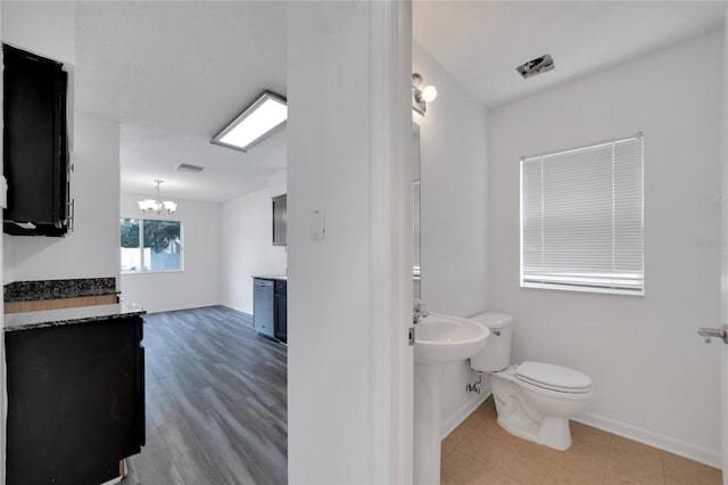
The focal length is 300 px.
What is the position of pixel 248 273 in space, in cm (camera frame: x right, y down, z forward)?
(-222, 60, 579)

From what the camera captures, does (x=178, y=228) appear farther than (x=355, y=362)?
Yes

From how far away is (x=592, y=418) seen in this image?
83.0 inches

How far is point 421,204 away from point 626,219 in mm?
1376

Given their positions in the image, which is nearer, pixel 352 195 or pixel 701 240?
pixel 352 195

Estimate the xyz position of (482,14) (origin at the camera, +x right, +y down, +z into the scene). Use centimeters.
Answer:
(62, -119, 157)

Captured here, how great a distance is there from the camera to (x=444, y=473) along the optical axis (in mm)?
1692

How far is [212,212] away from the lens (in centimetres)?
673

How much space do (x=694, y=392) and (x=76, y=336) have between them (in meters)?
3.42

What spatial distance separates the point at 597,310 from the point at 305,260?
2.09 metres

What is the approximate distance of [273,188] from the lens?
4.80m

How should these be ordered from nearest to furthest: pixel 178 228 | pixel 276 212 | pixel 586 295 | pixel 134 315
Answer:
1. pixel 134 315
2. pixel 586 295
3. pixel 276 212
4. pixel 178 228

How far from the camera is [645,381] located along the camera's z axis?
6.31ft

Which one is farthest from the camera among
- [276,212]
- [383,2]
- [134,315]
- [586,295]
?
[276,212]

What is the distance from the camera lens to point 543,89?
7.48 ft

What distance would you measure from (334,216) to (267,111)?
1.78m

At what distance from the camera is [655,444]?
1875 millimetres

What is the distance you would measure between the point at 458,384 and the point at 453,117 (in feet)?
6.25

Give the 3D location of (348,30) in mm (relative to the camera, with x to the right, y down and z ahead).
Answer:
(-54, -748, 1064)

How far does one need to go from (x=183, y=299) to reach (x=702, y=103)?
756 cm

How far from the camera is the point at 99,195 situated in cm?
259

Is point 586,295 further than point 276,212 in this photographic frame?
No

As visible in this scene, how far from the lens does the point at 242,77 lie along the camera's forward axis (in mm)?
2027
